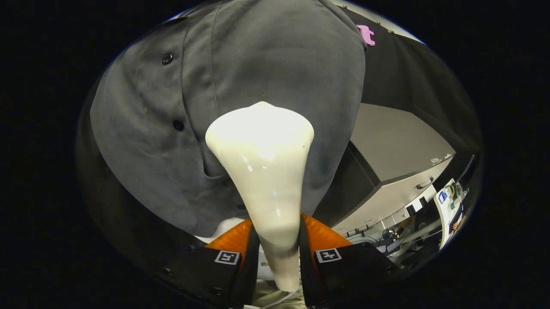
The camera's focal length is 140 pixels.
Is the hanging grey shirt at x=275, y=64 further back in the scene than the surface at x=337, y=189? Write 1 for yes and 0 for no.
0

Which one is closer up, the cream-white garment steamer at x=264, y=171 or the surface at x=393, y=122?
The cream-white garment steamer at x=264, y=171, I think.

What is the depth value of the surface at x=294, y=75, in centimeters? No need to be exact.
12 centimeters.

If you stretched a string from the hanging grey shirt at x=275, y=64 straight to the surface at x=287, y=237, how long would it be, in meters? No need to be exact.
About 0.19 meters apart.

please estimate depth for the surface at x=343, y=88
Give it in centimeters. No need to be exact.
It's 13 centimeters away.

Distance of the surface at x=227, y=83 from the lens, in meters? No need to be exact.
Somewhere near 0.11 meters.

